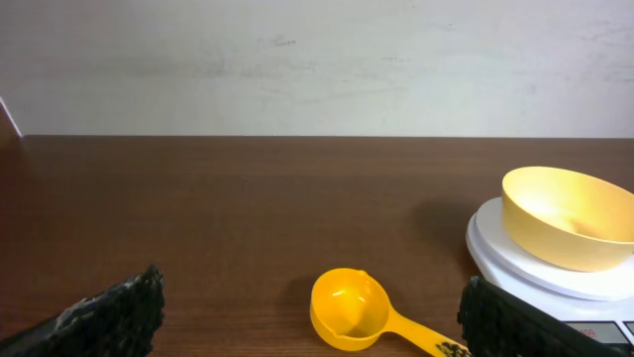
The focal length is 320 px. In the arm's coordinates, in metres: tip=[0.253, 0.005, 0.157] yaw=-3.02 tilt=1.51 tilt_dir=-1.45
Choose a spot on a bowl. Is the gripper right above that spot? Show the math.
Bowl: pixel (569, 211)
Where the gripper would land: below the image
Offset right in the image: about 0.264 m
Offset up in the image: about 0.209 m
Image right, in the arm's axes = (cos(yaw), sin(yaw)) = (cos(-3.02), sin(-3.02)) = (-0.993, -0.121)
Image up, in the arm's axes = (-sin(yaw), cos(yaw)) = (0.121, -0.993)
Move = offset right * image right + offset up * image up = 0.264 * (-0.993, -0.121) + 0.209 * (0.121, -0.993) = (-0.237, -0.239) m
Target = tip + move = (0.253, 0.005) + (-0.237, -0.239) = (0.016, -0.234) m
Distance to move = sqrt((-0.237)^2 + (-0.239)^2) = 0.337 m
Lined up (within 0.02 m)? 0.337 >= 0.02, so no
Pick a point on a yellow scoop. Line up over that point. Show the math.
Yellow scoop: pixel (353, 312)
Where the gripper would land: below the image
Offset right in the image: about 0.031 m
Offset up in the image: about 0.119 m
Image right, in the arm's axes = (cos(yaw), sin(yaw)) = (cos(-3.02), sin(-3.02)) = (-0.993, -0.121)
Image up, in the arm's axes = (-sin(yaw), cos(yaw)) = (0.121, -0.993)
Move = offset right * image right + offset up * image up = 0.031 * (-0.993, -0.121) + 0.119 * (0.121, -0.993) = (-0.016, -0.122) m
Target = tip + move = (0.253, 0.005) + (-0.016, -0.122) = (0.237, -0.117) m
Distance to move = sqrt((-0.016)^2 + (-0.122)^2) = 0.123 m
Lined up to begin with (within 0.02 m)? 0.123 >= 0.02, so no
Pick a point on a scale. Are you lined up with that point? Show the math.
Scale: pixel (586, 298)
Where the gripper would land: below the image
Offset right in the image: about 0.225 m
Offset up in the image: about 0.117 m
Image right, in the arm's axes = (cos(yaw), sin(yaw)) = (cos(-3.02), sin(-3.02)) = (-0.993, -0.121)
Image up, in the arm's axes = (-sin(yaw), cos(yaw)) = (0.121, -0.993)
Move = offset right * image right + offset up * image up = 0.225 * (-0.993, -0.121) + 0.117 * (0.121, -0.993) = (-0.209, -0.143) m
Target = tip + move = (0.253, 0.005) + (-0.209, -0.143) = (0.044, -0.138) m
Distance to move = sqrt((-0.209)^2 + (-0.143)^2) = 0.253 m
Lined up (within 0.02 m)? 0.253 >= 0.02, so no
